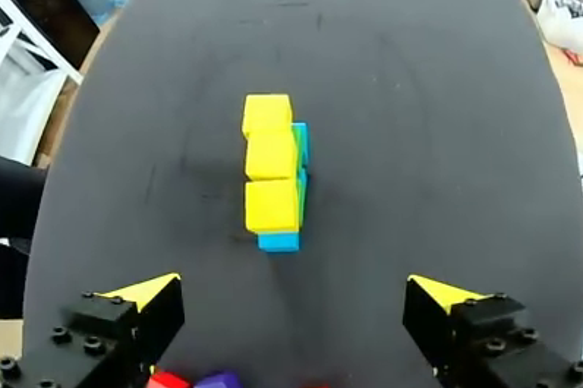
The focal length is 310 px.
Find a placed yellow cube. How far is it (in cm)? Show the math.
Location: (270, 153)
Opposite edges: (246, 153), (296, 153)
Span in the image = 296 − 246 = 50 px
Actual span ≈ 3.3 cm
Distance from the camera = focal length × actual span / span in the image = 310 × 3.3 / 50 = 20.5 cm
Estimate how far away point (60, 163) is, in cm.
32.6
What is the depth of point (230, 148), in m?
0.307
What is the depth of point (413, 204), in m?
0.268
